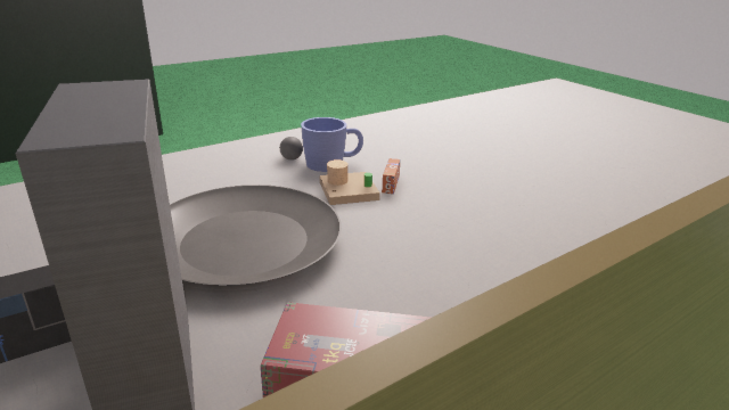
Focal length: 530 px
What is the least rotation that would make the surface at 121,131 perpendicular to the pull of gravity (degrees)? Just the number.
0
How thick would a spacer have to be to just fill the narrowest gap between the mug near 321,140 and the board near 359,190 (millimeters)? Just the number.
41
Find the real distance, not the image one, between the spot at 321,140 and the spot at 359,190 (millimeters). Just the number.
123
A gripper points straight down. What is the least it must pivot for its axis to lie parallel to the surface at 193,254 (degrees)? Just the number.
90
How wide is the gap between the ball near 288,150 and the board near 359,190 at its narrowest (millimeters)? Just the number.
94
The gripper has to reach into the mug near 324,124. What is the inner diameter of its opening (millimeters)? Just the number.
71
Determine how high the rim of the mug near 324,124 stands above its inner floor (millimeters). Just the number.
73
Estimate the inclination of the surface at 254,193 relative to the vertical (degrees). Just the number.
62
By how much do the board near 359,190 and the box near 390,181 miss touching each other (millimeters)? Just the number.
11
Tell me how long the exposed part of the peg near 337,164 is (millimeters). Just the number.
30
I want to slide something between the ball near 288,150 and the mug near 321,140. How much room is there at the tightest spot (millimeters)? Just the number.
8
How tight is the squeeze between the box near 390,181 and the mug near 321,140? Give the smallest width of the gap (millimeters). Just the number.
65
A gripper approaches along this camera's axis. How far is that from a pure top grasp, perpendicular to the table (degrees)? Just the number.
62
